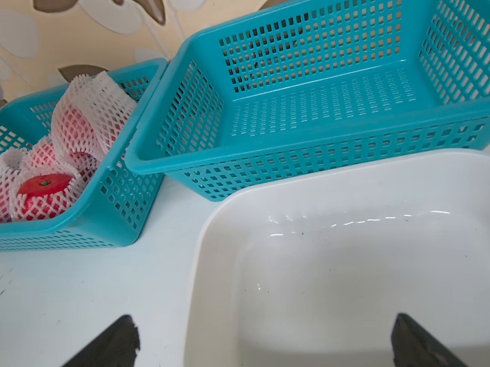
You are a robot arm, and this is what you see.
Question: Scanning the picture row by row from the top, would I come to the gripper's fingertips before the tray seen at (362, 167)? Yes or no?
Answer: no

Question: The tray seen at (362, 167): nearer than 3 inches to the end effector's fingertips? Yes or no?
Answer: no

